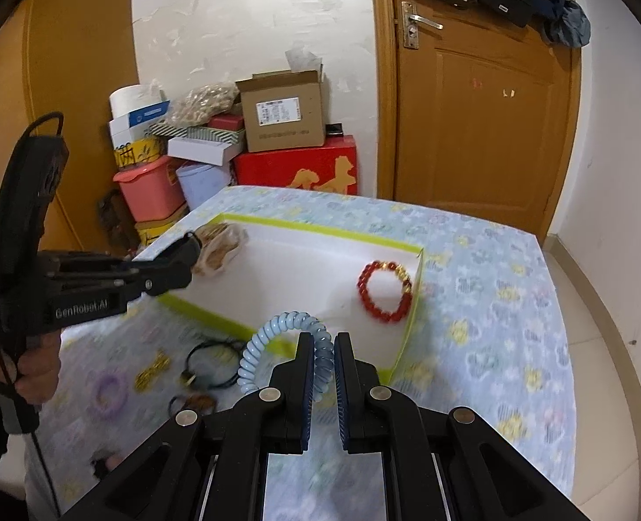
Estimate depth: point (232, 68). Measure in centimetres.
76.5 centimetres

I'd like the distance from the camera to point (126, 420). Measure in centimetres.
16.4 centimetres

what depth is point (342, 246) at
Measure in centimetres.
31.3 centimetres

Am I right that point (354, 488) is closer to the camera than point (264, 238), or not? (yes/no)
yes

